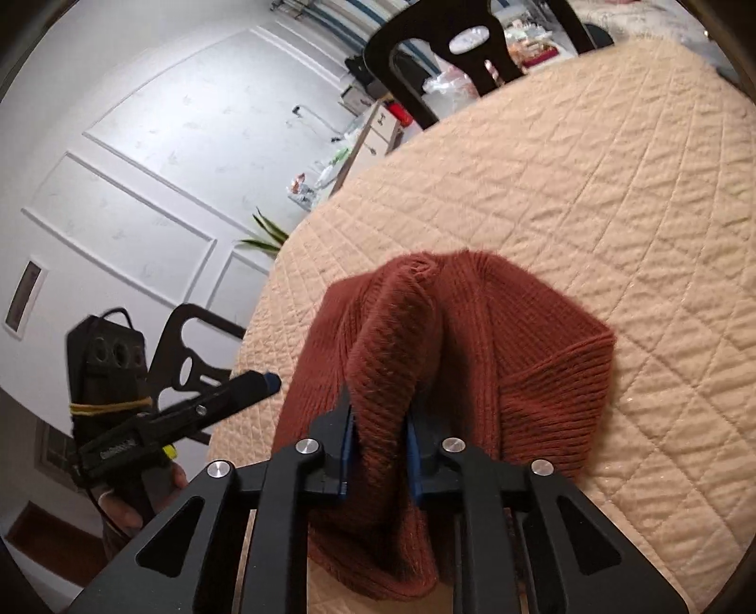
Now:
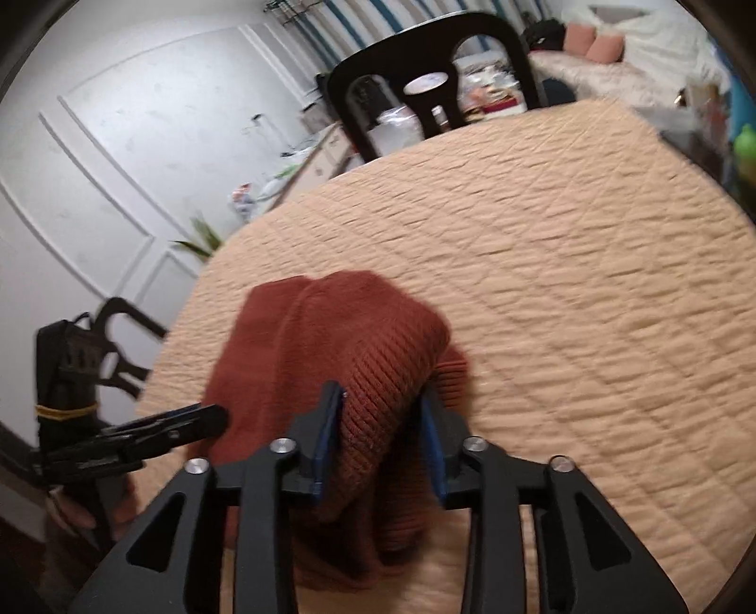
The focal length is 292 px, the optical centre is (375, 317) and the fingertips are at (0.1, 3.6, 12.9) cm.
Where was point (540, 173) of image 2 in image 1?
[624, 115]
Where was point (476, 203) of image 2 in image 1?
[569, 152]
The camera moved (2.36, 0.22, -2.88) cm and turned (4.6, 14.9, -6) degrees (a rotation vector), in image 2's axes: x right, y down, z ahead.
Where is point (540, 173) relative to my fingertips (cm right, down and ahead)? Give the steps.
Match in image 1: (624, 115)
Lens distortion: too large to triangulate
Depth ≈ 20.7 cm
Right of the camera ≈ 14.7 cm
Down from the camera ≈ -12.9 cm
From the fingertips = (right, down, depth) - fingertips = (14.7, -12.9, 20.7) - (0.1, 3.6, 12.9) = (14.6, -16.5, 7.8) cm
Between the fingers? no
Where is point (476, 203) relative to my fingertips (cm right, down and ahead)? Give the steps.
Match in image 1: (569, 152)
Lens distortion: too large to triangulate
Depth ≈ 22.7 cm
Right of the camera ≈ 8.7 cm
Down from the camera ≈ -9.8 cm
From the fingertips = (right, down, depth) - fingertips = (8.7, -9.8, 22.7) - (0.1, 3.6, 12.9) = (8.6, -13.4, 9.8) cm
Between the fingers? no
